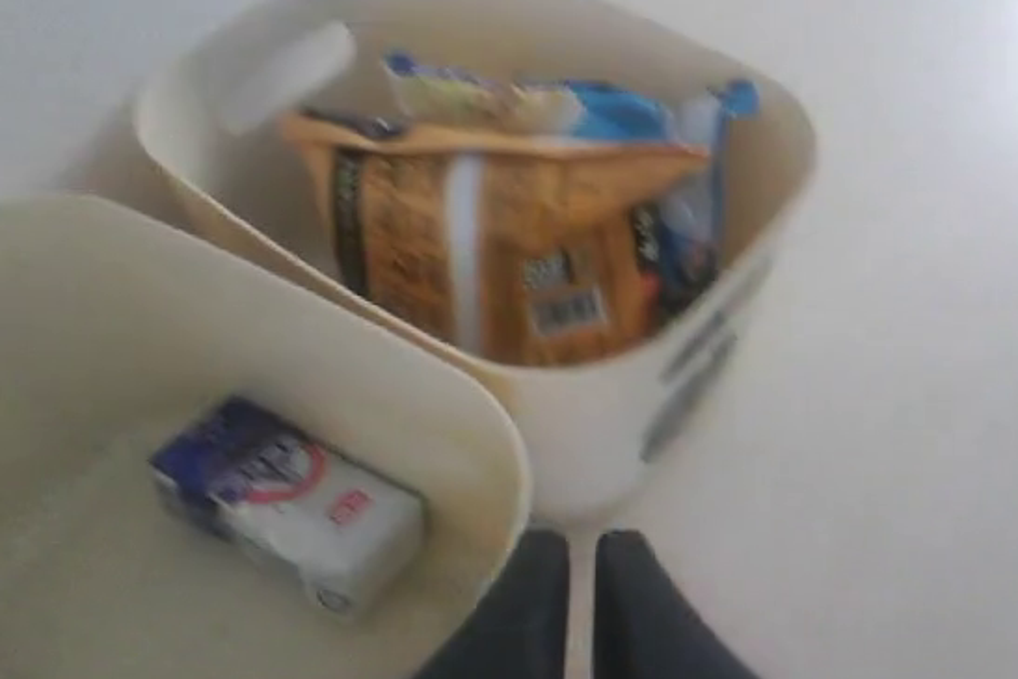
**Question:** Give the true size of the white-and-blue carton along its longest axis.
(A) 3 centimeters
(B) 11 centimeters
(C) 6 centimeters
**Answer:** B

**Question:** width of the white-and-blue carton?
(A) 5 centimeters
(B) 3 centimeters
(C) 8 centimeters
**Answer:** A

